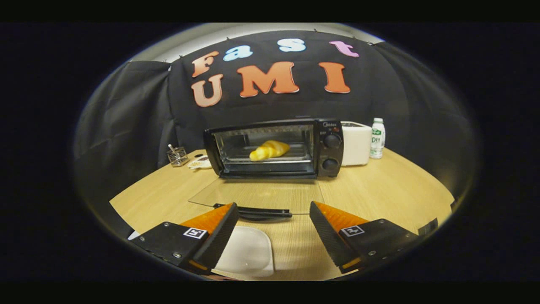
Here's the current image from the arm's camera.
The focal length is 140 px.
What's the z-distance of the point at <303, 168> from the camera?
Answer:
379 mm.
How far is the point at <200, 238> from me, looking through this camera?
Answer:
66 mm.
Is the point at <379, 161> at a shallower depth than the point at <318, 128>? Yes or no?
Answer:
No.
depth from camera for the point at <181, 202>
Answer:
307 mm.
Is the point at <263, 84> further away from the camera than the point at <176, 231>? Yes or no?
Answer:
Yes.
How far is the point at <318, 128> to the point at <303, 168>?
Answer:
143 mm.
